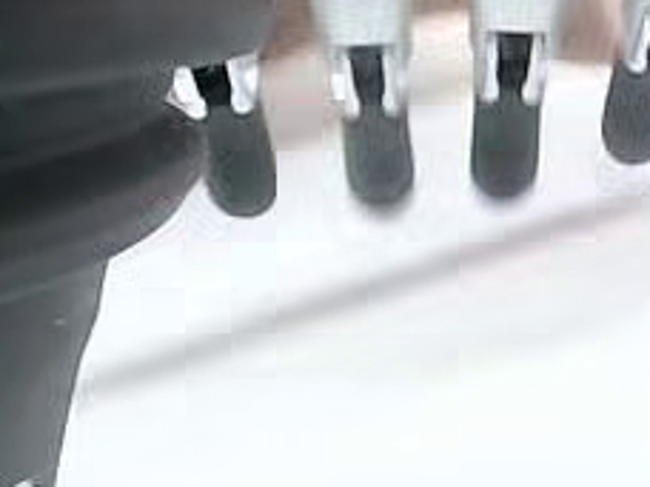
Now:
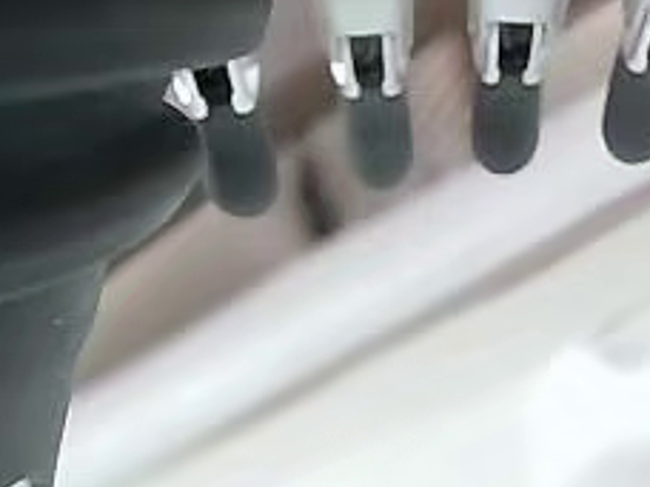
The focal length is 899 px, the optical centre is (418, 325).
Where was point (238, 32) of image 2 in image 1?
on the gripper
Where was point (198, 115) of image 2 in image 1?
on the gripper
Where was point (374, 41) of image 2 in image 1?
on the gripper
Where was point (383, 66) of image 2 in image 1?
on the gripper
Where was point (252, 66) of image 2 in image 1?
on the gripper
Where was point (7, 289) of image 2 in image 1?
on the gripper
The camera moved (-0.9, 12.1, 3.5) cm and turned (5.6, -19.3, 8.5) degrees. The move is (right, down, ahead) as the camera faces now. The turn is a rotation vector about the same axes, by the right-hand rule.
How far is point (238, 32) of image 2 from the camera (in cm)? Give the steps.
Same point in image 1: it moves with the camera, so can't triangulate
Depth by eye ≈ 6.2 cm
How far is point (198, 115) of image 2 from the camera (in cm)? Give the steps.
Same point in image 1: it moves with the camera, so can't triangulate
Depth by eye ≈ 14.0 cm
